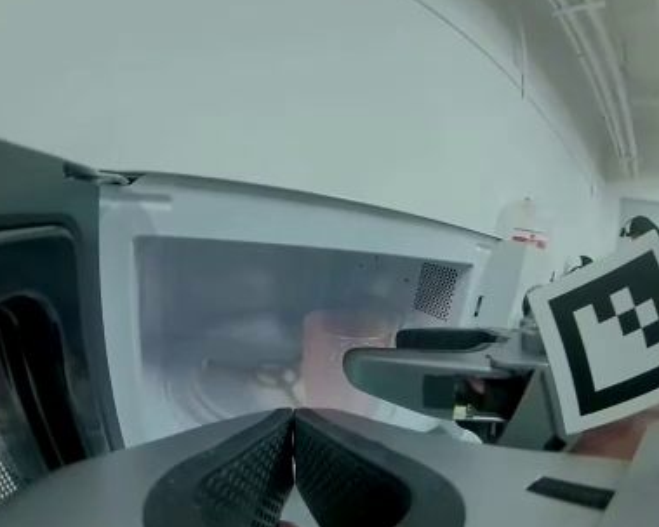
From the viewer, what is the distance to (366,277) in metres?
0.38

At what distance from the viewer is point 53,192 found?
51mm

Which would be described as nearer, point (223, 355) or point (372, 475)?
point (372, 475)

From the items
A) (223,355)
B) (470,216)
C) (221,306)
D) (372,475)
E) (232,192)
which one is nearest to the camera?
(372,475)

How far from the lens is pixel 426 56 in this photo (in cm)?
96.9

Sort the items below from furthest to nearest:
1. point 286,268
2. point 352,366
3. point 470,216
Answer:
point 470,216
point 286,268
point 352,366

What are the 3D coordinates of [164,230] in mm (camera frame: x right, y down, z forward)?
(-78, -17, 110)

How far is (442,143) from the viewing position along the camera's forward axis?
1.07 m

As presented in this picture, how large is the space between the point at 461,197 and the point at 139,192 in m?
1.33

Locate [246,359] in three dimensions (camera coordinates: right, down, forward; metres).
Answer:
(-0.107, 0.125, 0.315)

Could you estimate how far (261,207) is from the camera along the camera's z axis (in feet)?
0.43

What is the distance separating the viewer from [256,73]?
0.66 meters

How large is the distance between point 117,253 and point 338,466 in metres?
0.13

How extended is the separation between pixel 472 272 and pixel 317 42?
89.3 centimetres

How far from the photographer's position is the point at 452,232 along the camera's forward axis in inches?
8.43

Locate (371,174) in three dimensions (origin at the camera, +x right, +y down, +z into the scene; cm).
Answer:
(15.0, -31.2, 91.2)

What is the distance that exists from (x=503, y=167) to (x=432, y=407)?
5.470ft

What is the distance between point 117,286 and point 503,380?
19.6 cm

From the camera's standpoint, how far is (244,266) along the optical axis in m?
0.40

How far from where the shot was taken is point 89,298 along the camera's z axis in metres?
0.08

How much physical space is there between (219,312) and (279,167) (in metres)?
0.52

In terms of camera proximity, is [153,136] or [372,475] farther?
[153,136]
